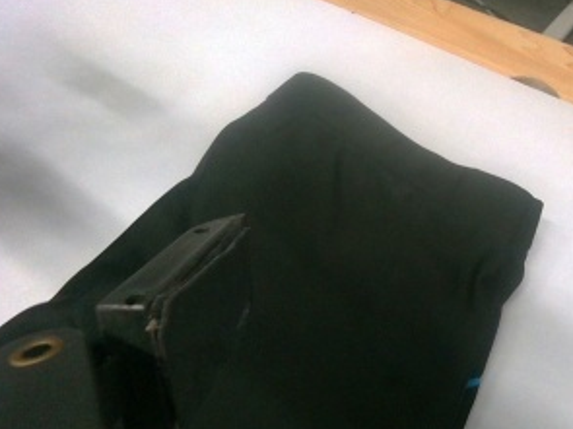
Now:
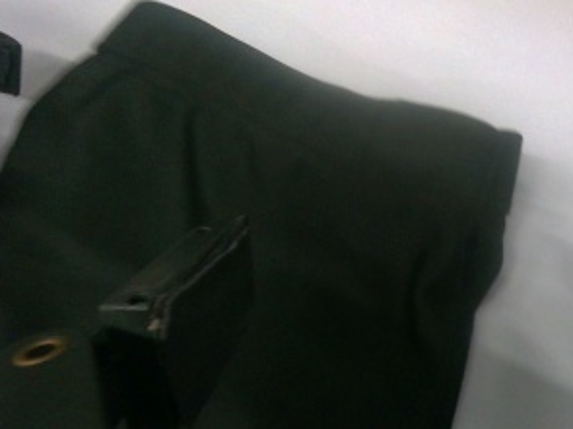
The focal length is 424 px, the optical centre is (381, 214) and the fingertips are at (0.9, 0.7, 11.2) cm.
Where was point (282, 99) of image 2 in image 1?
[400, 155]
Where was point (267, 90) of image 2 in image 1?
[390, 147]
